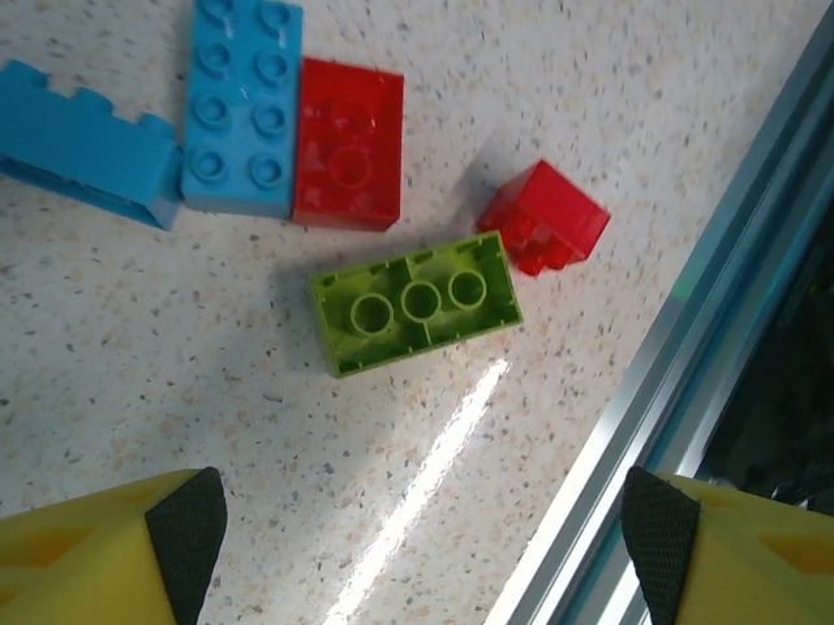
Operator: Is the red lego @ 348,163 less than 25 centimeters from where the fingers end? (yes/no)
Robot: Yes
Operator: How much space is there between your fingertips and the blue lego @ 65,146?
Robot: Around 12.0 centimeters
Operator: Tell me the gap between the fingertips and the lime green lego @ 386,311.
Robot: Around 7.3 centimeters
